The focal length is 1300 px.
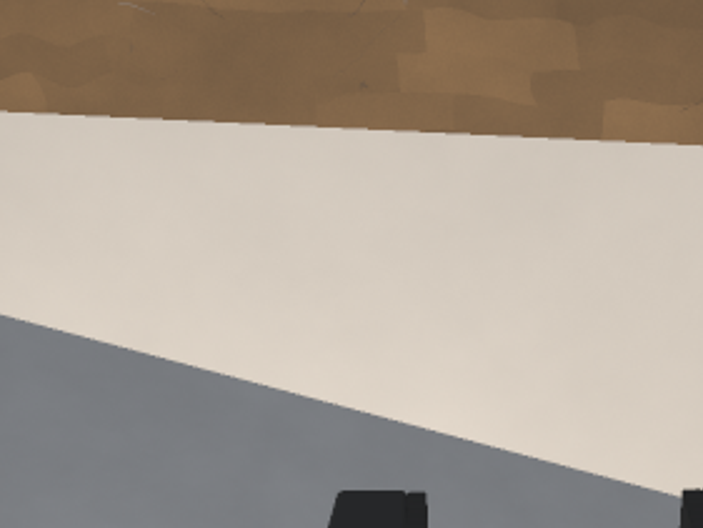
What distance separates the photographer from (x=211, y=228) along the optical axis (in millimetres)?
429

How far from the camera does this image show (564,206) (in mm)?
403

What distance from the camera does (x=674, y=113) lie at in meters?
0.381

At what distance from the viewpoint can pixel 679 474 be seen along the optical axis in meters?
0.449

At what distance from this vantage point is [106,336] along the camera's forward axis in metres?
0.459

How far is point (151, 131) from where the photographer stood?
415 millimetres

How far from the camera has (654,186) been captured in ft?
1.294

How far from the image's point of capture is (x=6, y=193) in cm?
43.6

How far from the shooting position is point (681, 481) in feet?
1.478
